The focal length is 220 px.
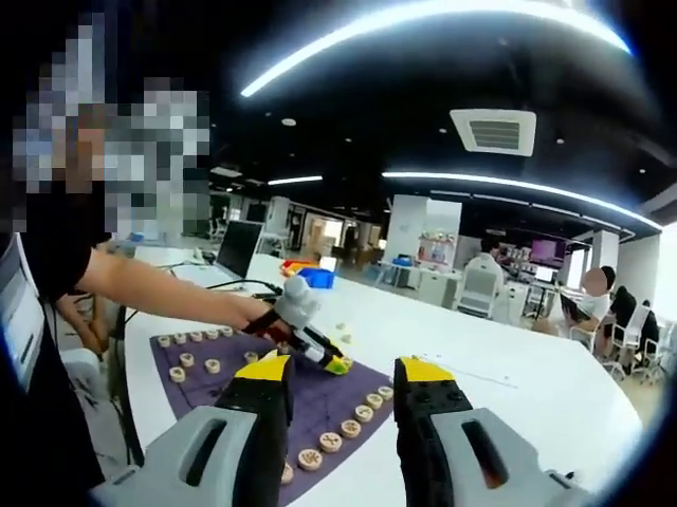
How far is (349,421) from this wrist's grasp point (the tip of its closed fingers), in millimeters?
211

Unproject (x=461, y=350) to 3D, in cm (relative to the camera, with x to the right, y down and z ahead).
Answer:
(34.7, 28.0, 54.6)

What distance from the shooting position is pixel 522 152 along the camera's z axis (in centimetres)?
183.3

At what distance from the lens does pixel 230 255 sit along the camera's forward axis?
902 mm

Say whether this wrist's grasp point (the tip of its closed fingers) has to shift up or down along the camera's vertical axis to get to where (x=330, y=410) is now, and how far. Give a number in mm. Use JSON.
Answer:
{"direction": "down", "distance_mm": 181}

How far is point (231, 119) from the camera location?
283.0 centimetres

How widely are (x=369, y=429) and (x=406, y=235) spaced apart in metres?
5.51

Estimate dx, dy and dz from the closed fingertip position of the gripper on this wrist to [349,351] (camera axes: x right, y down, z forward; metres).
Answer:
(0.003, 0.171, 0.362)

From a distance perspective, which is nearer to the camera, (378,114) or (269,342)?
(269,342)

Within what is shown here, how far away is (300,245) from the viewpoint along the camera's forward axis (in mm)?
5696

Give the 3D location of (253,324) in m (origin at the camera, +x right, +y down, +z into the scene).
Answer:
(-0.156, 0.121, 0.349)

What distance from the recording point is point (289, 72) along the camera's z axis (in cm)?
175.7

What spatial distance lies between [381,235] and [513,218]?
373.3 centimetres

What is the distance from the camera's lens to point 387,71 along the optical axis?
1552mm

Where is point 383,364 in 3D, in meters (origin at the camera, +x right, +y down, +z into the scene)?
(0.088, 0.243, 0.444)

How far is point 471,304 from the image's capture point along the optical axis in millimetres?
2360

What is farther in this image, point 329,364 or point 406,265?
point 406,265

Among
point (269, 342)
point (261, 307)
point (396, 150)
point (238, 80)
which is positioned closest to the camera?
point (261, 307)

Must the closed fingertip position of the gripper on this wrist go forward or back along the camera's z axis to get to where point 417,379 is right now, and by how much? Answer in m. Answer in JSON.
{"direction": "back", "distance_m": 0.047}

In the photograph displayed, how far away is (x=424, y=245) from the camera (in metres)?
4.00

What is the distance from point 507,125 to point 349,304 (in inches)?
91.62

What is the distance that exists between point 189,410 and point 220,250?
3.005ft

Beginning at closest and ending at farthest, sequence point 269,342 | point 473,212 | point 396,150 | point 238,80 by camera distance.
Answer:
point 269,342, point 238,80, point 396,150, point 473,212

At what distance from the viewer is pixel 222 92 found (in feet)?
6.79

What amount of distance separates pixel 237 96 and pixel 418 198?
4.72 meters

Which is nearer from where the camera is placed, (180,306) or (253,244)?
(180,306)

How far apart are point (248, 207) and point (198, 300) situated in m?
5.76
